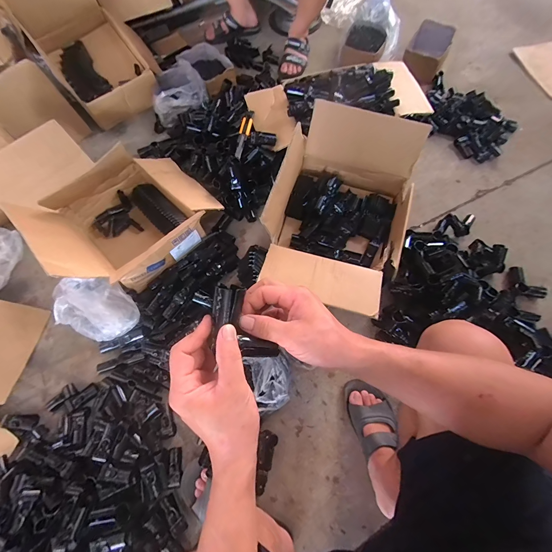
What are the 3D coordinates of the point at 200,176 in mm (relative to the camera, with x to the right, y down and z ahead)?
(-256, -336, 981)

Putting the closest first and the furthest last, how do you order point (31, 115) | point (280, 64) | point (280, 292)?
point (280, 292)
point (31, 115)
point (280, 64)

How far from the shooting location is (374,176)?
34.26 inches

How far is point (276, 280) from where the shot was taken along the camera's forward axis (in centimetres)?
69.5

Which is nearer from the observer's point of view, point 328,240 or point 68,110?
point 328,240

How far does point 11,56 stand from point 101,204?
608 mm

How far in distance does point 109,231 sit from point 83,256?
0.228 metres

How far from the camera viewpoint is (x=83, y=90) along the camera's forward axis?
3.532 feet

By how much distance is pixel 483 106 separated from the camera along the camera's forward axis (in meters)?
1.044

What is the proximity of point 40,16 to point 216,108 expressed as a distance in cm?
79.2

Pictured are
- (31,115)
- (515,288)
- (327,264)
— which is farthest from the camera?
(31,115)

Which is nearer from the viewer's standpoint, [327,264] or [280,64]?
[327,264]

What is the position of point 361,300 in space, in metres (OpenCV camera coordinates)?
(0.204, 0.059, 0.696)

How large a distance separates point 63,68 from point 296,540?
1.749 metres

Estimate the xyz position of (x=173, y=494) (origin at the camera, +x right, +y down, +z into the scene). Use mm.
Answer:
(-239, 509, 677)

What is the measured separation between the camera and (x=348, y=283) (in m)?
0.718

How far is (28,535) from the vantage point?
0.614 meters

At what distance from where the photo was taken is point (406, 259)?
841mm

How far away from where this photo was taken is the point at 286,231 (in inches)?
33.85

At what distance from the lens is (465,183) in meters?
0.991

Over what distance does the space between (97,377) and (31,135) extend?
75.8cm

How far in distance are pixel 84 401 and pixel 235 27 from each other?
160.3cm
